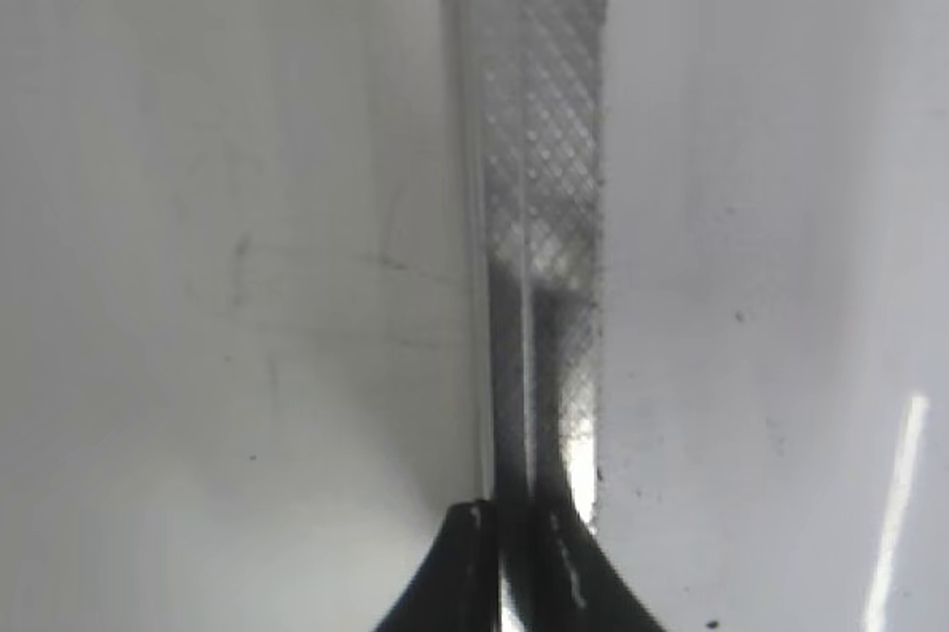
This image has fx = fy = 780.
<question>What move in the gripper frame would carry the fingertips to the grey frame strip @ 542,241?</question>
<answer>right by 0.5 cm, up by 5.1 cm, forward by 1.2 cm</answer>
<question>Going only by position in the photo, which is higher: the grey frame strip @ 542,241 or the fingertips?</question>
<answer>the grey frame strip @ 542,241</answer>
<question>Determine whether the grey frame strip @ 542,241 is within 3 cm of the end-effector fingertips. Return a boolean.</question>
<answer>false</answer>
